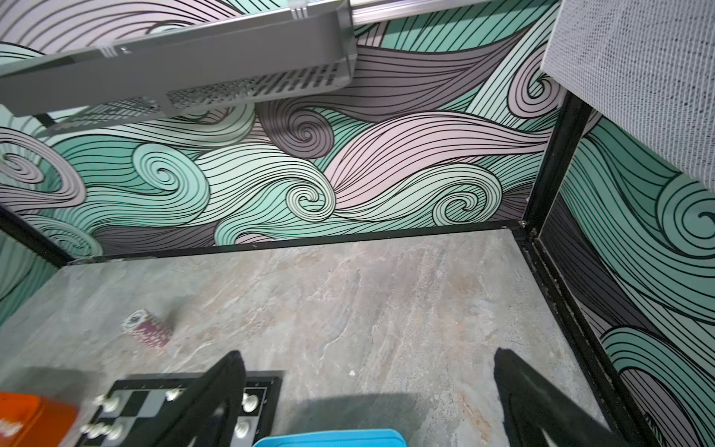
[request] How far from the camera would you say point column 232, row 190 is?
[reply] Roughly 549 mm
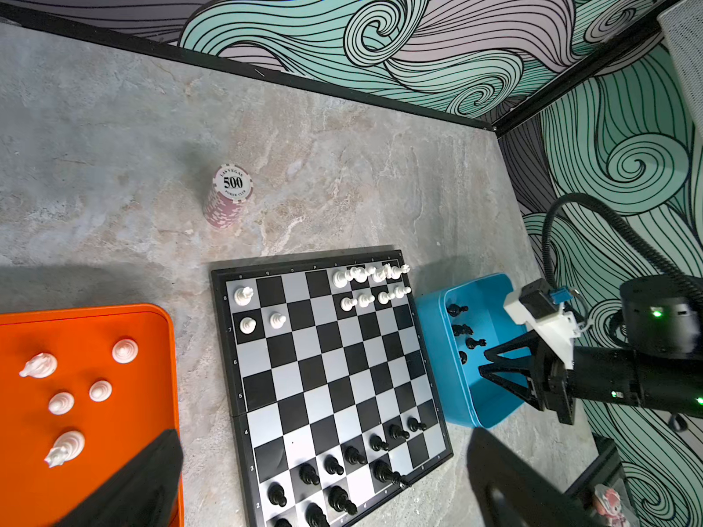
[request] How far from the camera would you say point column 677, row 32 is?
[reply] Roughly 524 mm
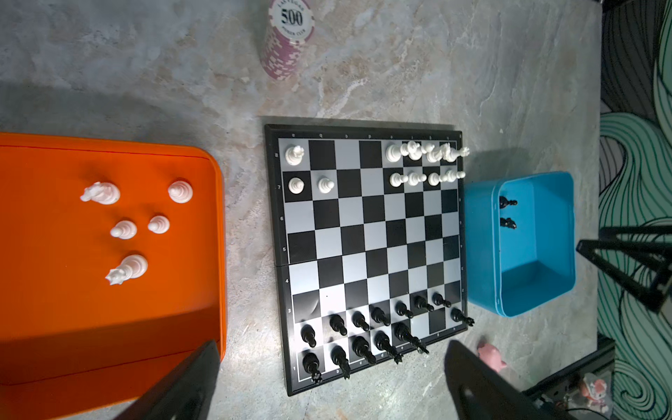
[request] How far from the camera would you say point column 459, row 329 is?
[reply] Roughly 358 mm
